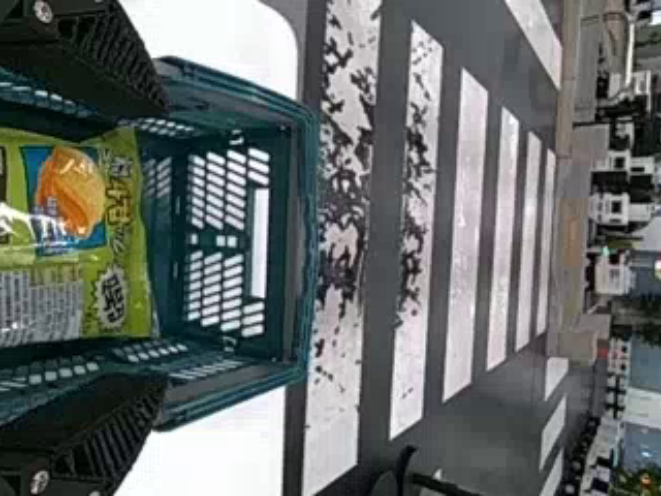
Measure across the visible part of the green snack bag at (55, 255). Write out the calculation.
Physical size ≈ 13.5 cm
Edge pixels: (55, 139), (55, 339)
Apparent size = 339 - 139 = 200 px
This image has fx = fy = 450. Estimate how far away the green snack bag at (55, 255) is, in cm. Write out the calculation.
Depth = focal length · physical size / apparent size = 450 · 13.5 / 200 = 30.4 cm
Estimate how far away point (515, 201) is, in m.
4.233
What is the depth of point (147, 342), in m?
0.391
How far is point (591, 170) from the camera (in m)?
7.725
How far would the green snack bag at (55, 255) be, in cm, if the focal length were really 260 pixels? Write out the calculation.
Depth = focal length · physical size / apparent size = 260 · 13.5 / 200 = 17.6 cm
